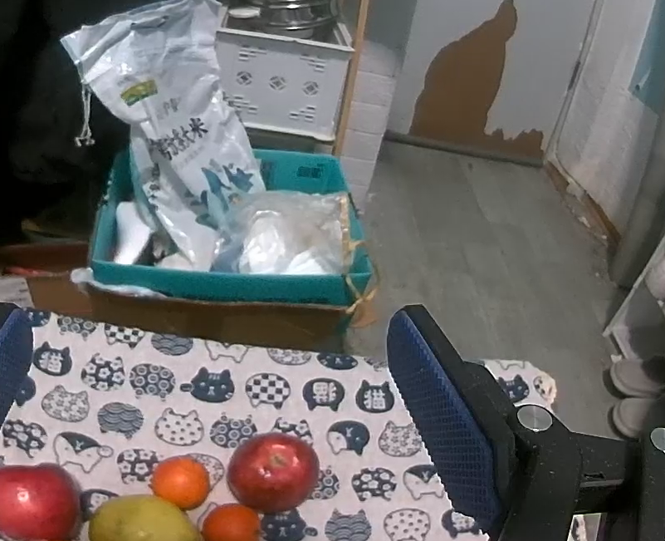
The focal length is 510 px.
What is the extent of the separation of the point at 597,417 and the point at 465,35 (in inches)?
47.78

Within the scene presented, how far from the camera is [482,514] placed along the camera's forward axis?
0.255 feet

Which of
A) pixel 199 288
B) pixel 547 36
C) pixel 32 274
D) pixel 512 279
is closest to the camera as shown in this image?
pixel 199 288

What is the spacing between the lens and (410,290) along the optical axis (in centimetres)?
123.5

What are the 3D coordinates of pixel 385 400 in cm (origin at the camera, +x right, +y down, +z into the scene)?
(5.5, 12.7, 49.1)

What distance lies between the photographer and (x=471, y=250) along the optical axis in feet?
4.589

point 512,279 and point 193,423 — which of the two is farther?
point 512,279

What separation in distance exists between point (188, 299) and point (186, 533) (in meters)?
0.339

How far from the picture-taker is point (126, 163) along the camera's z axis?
2.322 feet

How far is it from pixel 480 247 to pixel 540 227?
0.984ft

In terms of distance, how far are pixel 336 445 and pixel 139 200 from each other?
15.98 inches

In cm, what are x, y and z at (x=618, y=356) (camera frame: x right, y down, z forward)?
(75.9, 25.1, 118.5)

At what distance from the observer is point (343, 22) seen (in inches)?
34.12

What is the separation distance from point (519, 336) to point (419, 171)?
2.308ft

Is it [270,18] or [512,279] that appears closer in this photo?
[270,18]

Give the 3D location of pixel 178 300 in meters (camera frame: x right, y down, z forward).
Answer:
(-0.185, 0.039, 0.608)

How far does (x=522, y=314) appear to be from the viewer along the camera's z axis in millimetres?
1244

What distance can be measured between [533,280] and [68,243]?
3.816ft

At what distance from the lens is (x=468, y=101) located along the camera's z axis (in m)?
1.701

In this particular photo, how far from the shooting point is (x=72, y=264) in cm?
83.3

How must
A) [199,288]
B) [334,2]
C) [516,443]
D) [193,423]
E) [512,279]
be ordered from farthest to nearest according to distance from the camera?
[512,279]
[334,2]
[199,288]
[193,423]
[516,443]

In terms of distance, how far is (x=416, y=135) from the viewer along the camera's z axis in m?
1.776

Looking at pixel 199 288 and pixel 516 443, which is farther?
pixel 199 288
